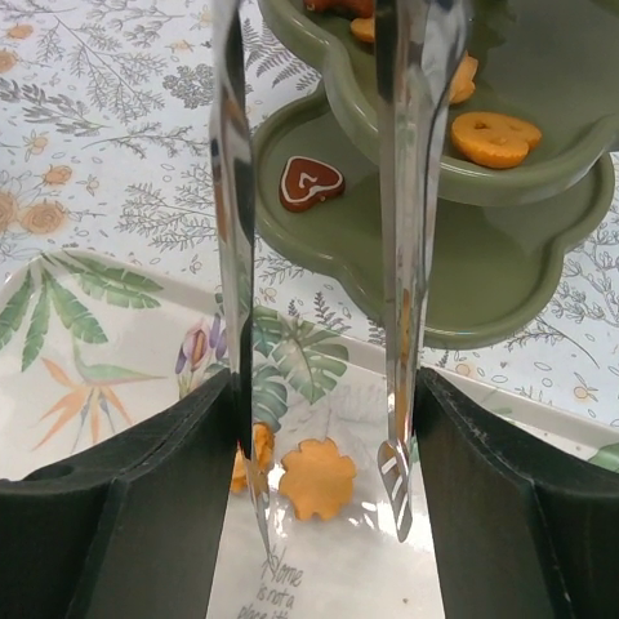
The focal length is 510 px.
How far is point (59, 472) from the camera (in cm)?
7.5
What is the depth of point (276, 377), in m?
0.319
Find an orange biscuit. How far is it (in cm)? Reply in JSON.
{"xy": [319, 480], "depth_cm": 27.9}
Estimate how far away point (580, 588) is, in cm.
5.6
